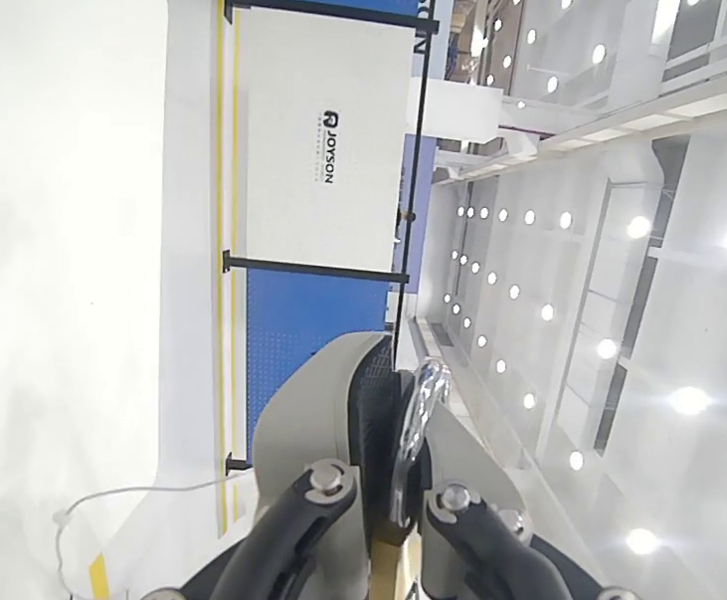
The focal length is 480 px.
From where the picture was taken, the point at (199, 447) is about 296 centimetres away.
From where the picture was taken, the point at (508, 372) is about 952 centimetres away.
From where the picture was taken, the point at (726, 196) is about 566 centimetres away.
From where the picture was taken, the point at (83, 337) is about 44 centimetres away.
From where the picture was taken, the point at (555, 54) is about 850 centimetres away.
